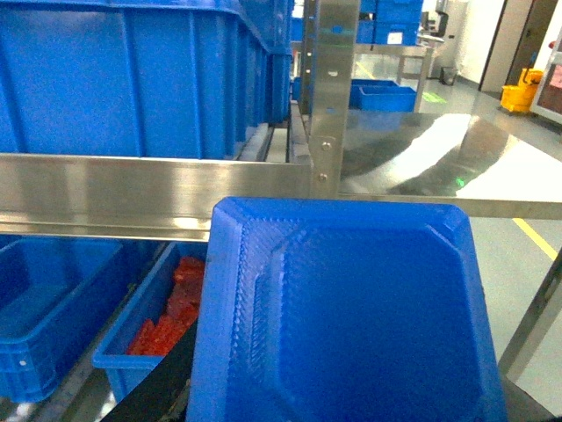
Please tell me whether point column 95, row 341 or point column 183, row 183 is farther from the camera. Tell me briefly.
Point column 95, row 341.
